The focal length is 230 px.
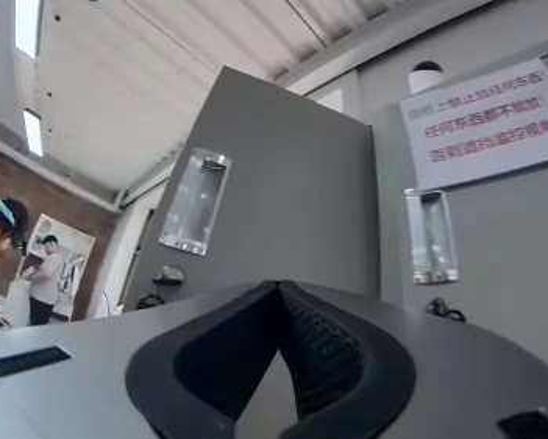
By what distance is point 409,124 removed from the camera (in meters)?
0.270

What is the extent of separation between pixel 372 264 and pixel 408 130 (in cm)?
18.2

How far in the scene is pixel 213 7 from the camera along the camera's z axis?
0.975 metres

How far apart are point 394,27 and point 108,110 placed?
2.545 metres

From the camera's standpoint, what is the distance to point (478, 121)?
206 mm

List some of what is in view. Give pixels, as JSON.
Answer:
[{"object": "open door", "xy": [259, 186]}]

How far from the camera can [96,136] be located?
240.3 centimetres

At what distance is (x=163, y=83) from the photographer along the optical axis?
157.3cm

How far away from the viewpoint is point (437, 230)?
21.7 centimetres

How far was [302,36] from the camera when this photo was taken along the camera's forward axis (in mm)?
1099

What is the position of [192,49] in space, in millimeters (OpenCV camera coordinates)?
(-563, -1094, 1261)

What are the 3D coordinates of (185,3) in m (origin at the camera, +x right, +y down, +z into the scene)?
(-0.544, -1.197, 0.958)

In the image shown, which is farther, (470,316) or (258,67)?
(258,67)

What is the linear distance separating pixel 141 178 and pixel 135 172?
0.557 ft

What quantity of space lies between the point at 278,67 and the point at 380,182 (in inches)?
54.90

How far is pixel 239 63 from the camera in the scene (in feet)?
4.381

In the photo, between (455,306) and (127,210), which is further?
(127,210)

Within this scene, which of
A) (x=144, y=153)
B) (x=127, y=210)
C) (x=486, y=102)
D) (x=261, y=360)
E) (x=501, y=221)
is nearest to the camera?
(x=261, y=360)
